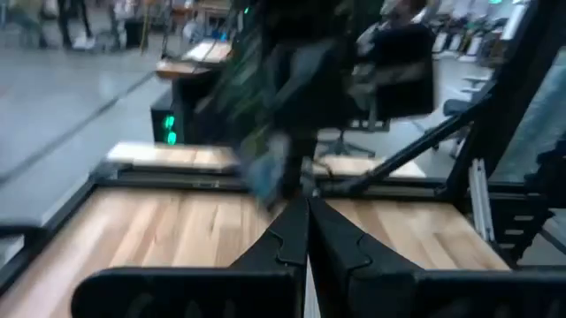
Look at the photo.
Looking through the camera, the point at (124, 59) is about 4.90 m away.
The real-world distance between the point at (345, 304) and the point at (87, 79) is approximately 4.83 m.
The straight-line distance between the point at (383, 276) and the point at (63, 15) is 6.19 m.
The camera is separated from the point at (63, 15) by 4.53 m.
Straight-line distance, the point at (124, 59) to the point at (408, 189): 5.55 m.
Seen from the camera, of the point at (383, 276) and the point at (87, 79) the further one is the point at (87, 79).
